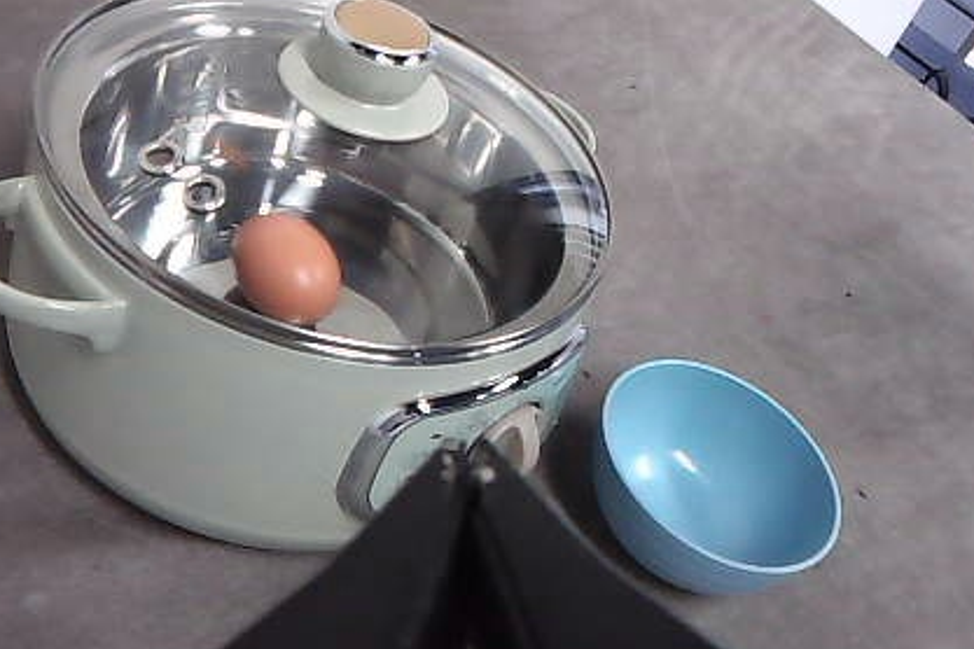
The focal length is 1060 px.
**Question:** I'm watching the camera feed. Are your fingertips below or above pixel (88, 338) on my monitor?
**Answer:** below

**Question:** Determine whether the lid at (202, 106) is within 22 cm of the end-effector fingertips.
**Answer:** no

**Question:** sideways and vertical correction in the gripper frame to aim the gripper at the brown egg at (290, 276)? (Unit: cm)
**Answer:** 7.6 cm to the left / 9.7 cm down

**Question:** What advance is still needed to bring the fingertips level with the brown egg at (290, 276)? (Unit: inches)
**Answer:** approximately 12.4 in

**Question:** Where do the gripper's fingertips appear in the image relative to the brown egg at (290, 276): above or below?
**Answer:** below

